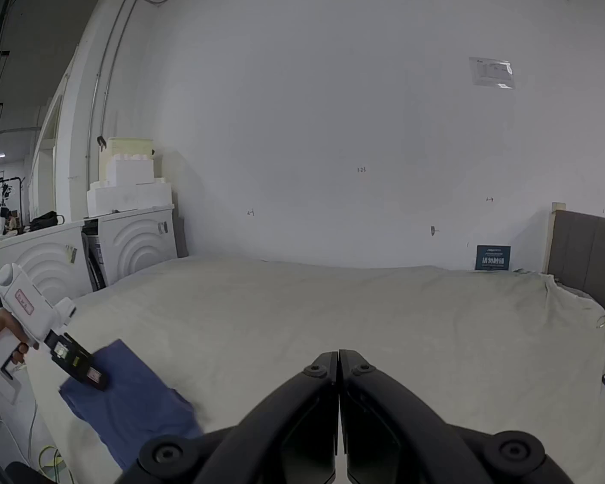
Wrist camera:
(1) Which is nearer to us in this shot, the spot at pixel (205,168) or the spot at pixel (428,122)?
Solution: the spot at pixel (428,122)
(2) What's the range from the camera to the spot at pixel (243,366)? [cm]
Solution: 47.6cm
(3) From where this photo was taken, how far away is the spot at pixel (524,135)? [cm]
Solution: 72.6cm
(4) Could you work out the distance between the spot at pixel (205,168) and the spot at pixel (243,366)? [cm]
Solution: 136.4cm
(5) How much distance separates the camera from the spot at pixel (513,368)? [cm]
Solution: 31.5cm
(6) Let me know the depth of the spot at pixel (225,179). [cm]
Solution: 144.2cm
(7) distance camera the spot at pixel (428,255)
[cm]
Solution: 103.7cm
